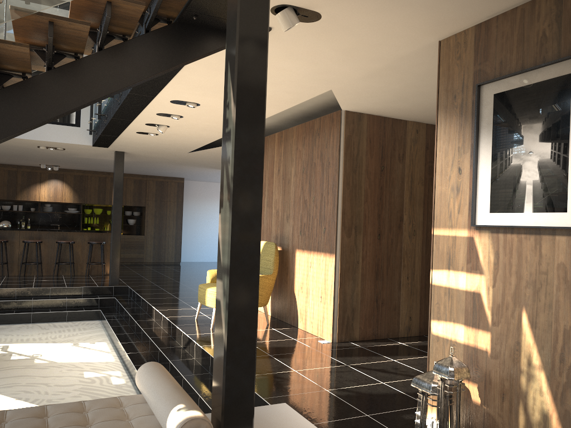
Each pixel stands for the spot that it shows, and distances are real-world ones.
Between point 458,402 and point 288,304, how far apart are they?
3.95 metres

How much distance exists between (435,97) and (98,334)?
6238 millimetres

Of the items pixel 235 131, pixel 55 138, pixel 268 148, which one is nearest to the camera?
pixel 235 131

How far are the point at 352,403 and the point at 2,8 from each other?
11.0 feet

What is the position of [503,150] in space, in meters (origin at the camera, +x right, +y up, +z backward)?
(1.31, 0.42, -2.97)

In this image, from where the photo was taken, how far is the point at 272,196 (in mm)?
7313

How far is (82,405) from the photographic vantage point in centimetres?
270

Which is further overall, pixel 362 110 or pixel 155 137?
pixel 155 137

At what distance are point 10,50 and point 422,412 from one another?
3.18 m

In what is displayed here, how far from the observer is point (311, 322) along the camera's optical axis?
6.13 metres

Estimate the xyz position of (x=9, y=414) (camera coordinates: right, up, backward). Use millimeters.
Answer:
(-1417, -998, -2541)

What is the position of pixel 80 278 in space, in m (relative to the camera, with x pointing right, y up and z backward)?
(-4.45, -1.26, -10.74)

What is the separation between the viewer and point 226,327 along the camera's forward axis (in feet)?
8.17

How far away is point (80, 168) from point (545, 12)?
1310 cm

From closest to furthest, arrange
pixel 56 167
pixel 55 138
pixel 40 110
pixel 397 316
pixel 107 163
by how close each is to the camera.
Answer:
pixel 40 110 → pixel 397 316 → pixel 55 138 → pixel 107 163 → pixel 56 167

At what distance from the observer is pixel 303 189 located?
6463 mm

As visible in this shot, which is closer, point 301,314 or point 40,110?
point 40,110

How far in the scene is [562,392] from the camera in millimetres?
2601

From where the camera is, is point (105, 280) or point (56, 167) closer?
point (105, 280)

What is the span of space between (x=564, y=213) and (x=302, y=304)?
162 inches

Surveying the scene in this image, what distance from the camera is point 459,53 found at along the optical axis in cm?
335

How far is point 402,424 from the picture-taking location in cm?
338

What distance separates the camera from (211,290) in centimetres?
627
